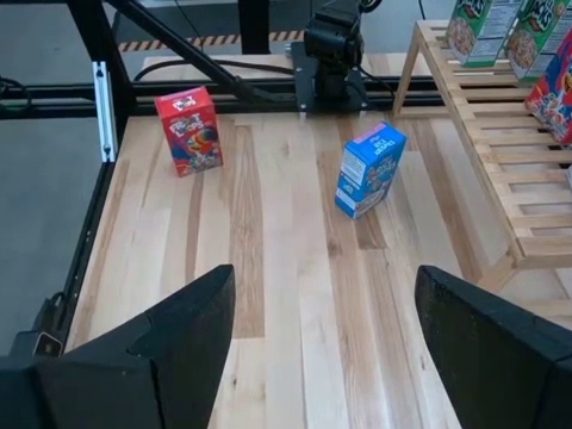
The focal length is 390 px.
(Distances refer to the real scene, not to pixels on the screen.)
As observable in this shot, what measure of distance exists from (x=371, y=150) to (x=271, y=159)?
21.1cm

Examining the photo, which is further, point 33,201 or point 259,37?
point 33,201

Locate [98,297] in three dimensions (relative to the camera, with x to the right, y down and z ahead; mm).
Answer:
(-241, 106, 493)

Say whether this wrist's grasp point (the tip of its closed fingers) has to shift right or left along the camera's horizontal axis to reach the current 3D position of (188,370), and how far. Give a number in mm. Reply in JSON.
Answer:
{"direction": "left", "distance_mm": 30}

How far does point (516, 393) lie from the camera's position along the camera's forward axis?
0.211 feet

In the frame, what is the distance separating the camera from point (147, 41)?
2.36m

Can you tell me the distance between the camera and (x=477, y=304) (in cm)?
7.8

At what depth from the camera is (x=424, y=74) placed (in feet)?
2.54

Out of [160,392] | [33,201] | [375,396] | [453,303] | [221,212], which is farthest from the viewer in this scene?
[33,201]

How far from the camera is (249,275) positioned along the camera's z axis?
0.51m

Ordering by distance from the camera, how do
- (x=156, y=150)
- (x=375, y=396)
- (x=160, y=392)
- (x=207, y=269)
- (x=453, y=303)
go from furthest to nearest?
1. (x=156, y=150)
2. (x=207, y=269)
3. (x=375, y=396)
4. (x=453, y=303)
5. (x=160, y=392)

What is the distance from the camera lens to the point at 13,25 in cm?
247.2

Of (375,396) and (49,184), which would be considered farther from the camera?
(49,184)

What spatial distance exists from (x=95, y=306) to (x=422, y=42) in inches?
22.71

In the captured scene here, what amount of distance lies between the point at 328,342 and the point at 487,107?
338mm

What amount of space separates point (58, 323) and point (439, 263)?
19.40 inches

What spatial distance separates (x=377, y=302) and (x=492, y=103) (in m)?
0.28

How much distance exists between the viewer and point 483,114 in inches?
17.75

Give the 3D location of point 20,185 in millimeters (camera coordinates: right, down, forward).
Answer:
(-1164, -128, 1689)

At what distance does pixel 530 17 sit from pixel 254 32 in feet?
2.48

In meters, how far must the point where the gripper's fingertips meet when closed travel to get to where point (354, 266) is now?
0.43

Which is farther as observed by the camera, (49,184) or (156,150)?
(49,184)

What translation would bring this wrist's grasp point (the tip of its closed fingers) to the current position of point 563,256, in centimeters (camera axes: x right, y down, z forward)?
(23.7, 1.8, 23.0)

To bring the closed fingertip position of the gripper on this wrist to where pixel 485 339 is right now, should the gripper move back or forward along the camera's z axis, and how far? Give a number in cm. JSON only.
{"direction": "back", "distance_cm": 3.6}

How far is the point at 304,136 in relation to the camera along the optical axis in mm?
676

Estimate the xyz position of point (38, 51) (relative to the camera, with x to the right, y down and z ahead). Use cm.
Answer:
(-147.4, -97.0, 229.7)

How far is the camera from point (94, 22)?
1.844ft
